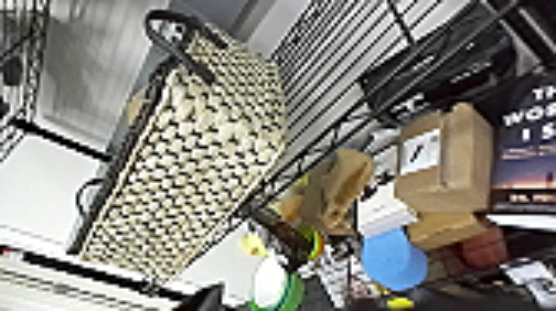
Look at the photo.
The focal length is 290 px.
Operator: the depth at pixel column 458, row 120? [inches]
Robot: 19.9 inches
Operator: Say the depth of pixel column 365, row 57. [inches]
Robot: 25.7 inches
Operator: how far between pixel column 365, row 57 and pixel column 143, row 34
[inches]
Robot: 19.6 inches
